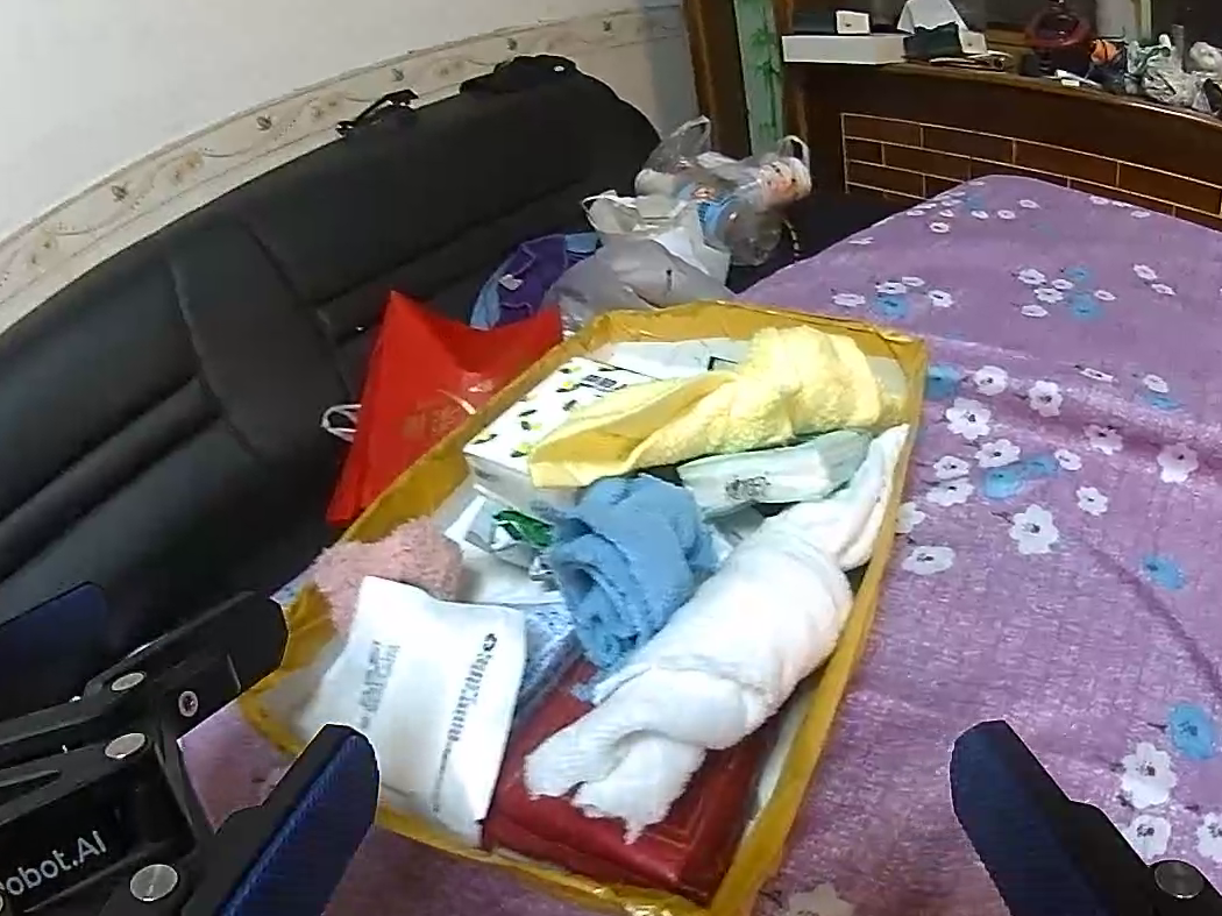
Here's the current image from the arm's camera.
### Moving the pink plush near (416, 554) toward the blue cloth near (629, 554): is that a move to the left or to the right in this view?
Right.

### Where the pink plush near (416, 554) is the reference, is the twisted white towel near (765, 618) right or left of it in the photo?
Right.

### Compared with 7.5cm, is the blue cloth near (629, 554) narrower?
Yes.

